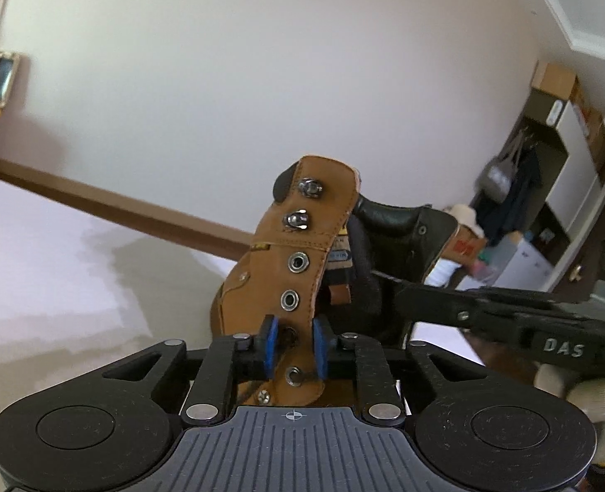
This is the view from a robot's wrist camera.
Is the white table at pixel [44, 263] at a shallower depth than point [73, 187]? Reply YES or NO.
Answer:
YES
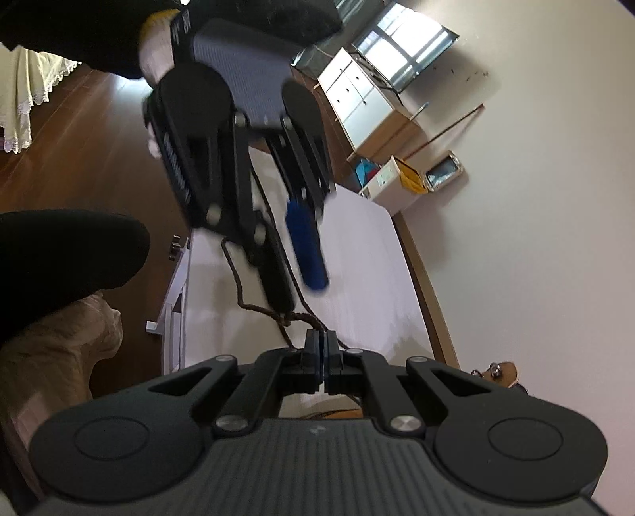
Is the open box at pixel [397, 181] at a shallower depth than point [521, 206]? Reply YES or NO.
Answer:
NO
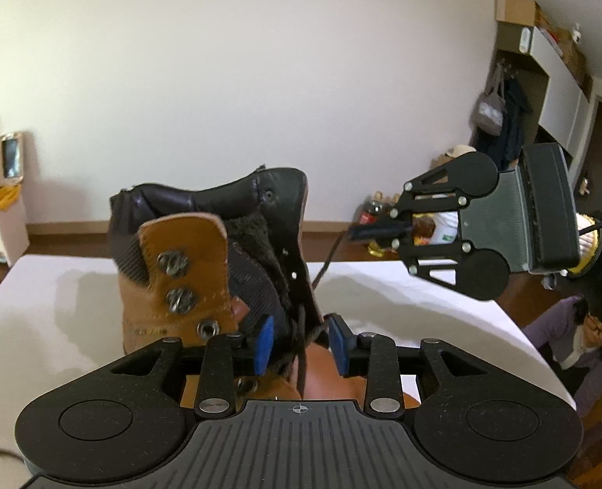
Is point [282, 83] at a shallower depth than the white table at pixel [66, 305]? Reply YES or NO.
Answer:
NO
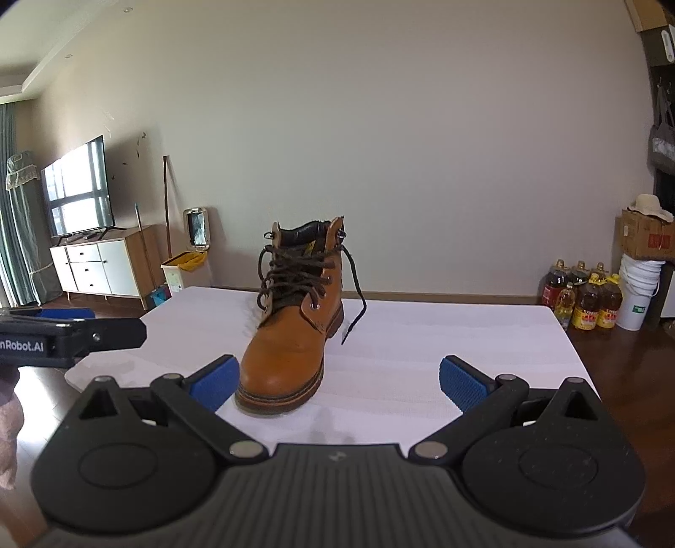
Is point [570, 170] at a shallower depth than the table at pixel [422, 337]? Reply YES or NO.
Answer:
NO
